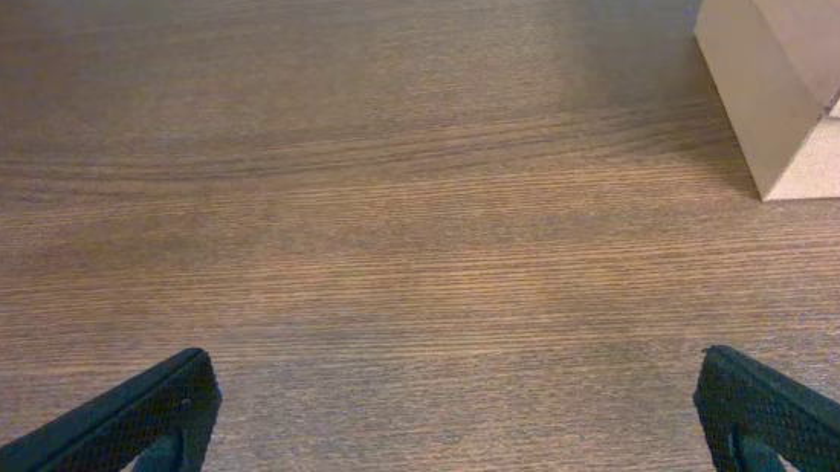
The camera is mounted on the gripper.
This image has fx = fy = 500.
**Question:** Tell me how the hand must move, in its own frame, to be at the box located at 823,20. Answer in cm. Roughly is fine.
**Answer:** Looks like 14 centimetres right, 5 centimetres up and 12 centimetres forward.

